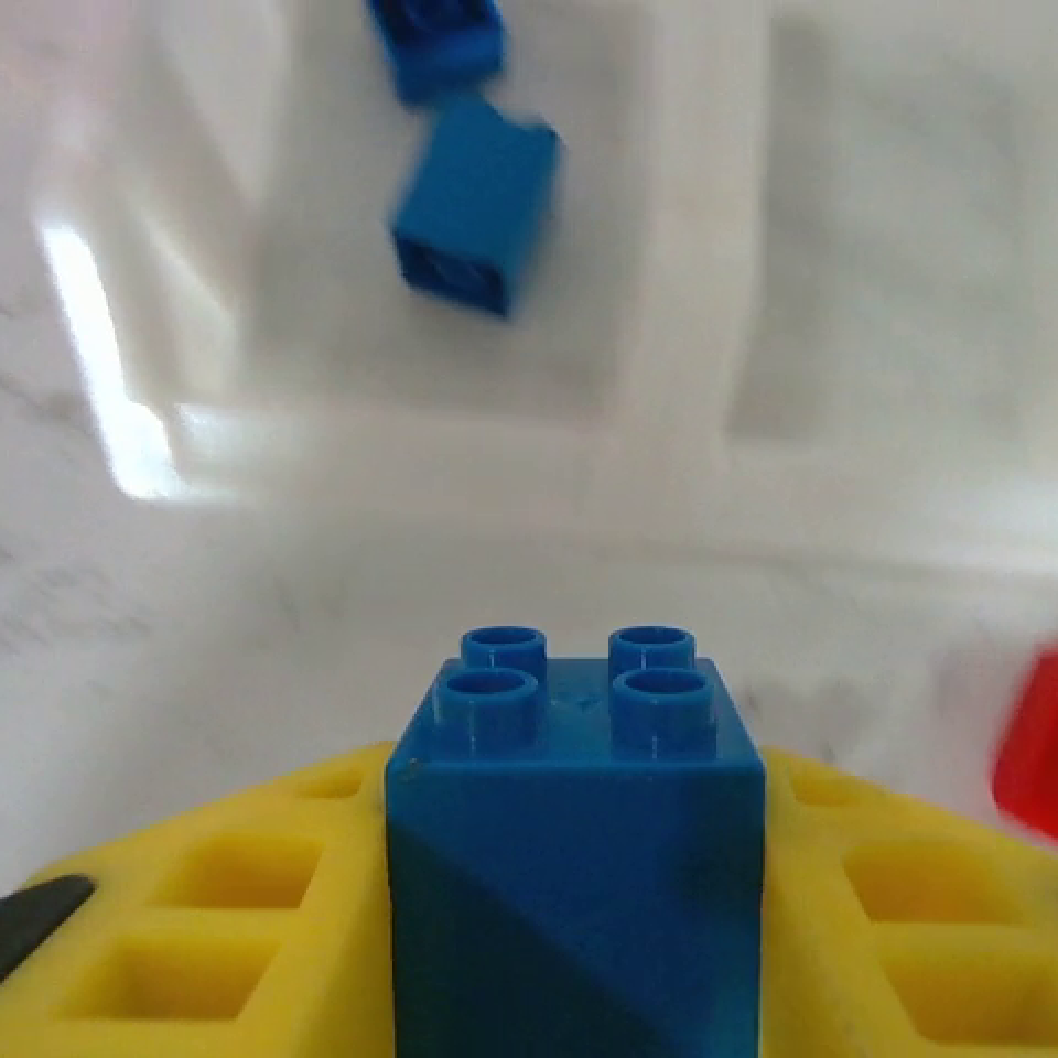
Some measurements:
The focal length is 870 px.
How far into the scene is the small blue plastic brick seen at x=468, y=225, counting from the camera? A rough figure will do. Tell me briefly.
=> I'd say 21 centimetres.
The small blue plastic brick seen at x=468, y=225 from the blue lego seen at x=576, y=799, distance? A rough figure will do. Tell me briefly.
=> They're about 17 centimetres apart.
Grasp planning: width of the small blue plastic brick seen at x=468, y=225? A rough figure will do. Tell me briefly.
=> 3 centimetres wide.
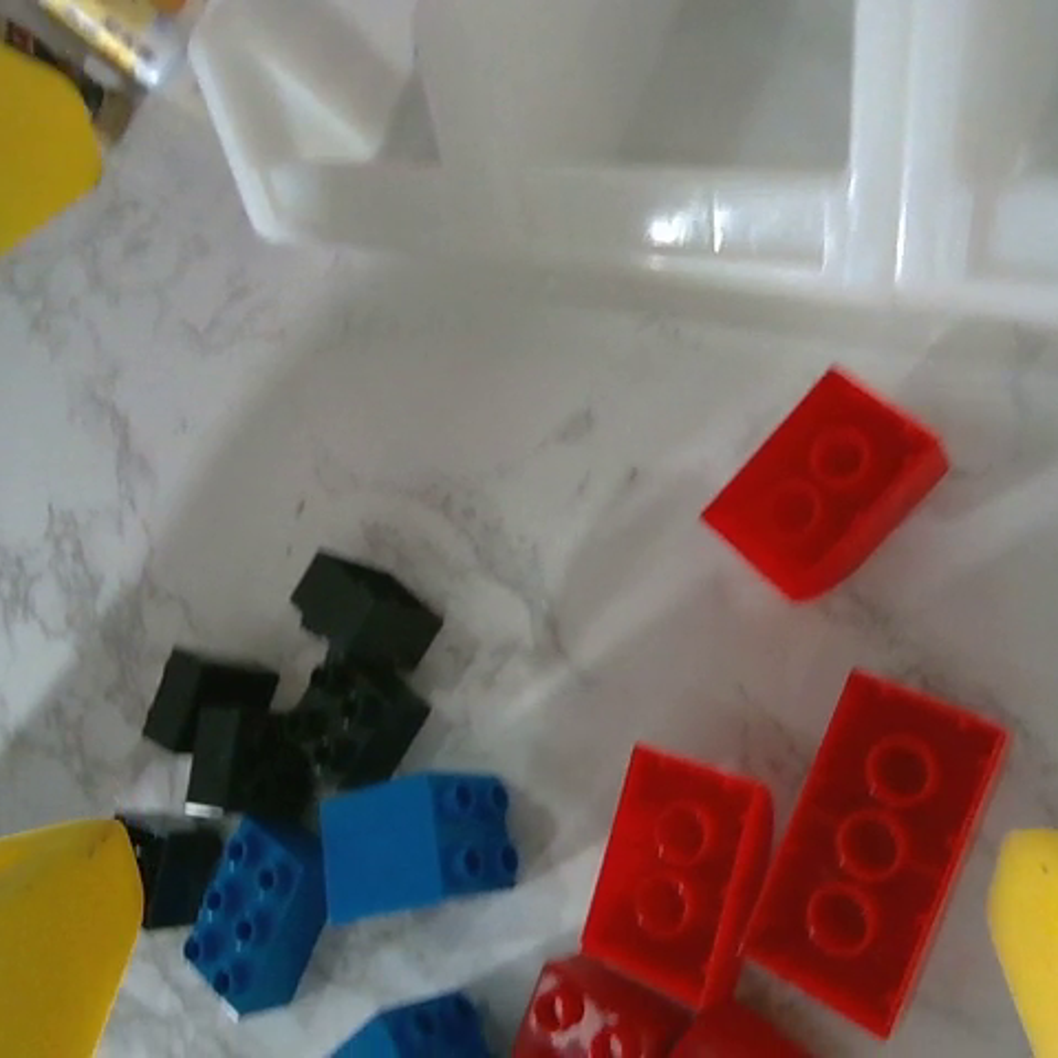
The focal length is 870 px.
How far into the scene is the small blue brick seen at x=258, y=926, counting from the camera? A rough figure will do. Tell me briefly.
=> I'd say 25 centimetres.
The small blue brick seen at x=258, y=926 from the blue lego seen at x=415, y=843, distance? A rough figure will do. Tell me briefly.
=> They're about 7 centimetres apart.
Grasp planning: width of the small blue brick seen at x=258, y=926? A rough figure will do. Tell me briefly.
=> 4 centimetres wide.
